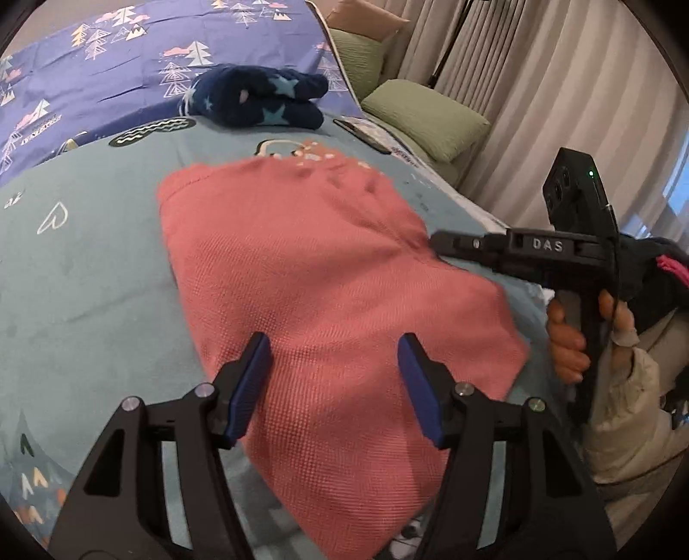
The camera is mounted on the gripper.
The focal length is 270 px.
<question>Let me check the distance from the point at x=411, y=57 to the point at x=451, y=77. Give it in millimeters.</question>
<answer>289 millimeters</answer>
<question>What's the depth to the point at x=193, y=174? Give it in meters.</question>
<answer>0.171 meters</answer>
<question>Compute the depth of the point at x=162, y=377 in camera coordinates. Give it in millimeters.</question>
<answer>104 millimeters</answer>
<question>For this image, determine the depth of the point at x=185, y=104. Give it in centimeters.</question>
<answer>39.7 centimeters</answer>
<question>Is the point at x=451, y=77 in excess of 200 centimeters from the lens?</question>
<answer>no</answer>
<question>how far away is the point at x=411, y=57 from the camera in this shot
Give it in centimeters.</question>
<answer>100.6 centimeters</answer>
